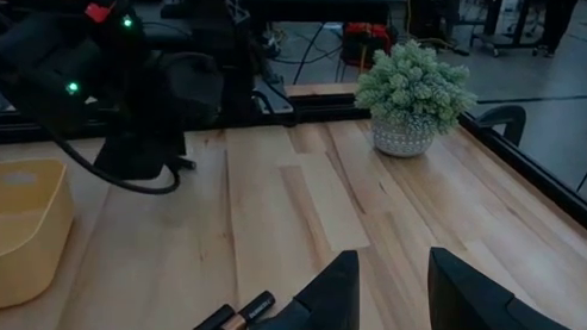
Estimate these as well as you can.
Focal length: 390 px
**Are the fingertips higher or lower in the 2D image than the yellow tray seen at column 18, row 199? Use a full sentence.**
In the 2D image, the fingertips appear lower than the yellow tray seen at column 18, row 199.

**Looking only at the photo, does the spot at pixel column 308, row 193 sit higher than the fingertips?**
Yes.

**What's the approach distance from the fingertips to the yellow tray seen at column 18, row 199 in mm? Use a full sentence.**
In the pointing direction, the distance still to close between the jaws and the yellow tray seen at column 18, row 199 is 271 mm.

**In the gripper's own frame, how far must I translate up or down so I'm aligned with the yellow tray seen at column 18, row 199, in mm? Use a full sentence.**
For the arm to point straight at the yellow tray seen at column 18, row 199, its up/down shift in the end effector's frame is 81 mm down.

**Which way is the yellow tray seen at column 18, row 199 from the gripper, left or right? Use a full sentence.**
The side of the gripper that the yellow tray seen at column 18, row 199 is on is the left.

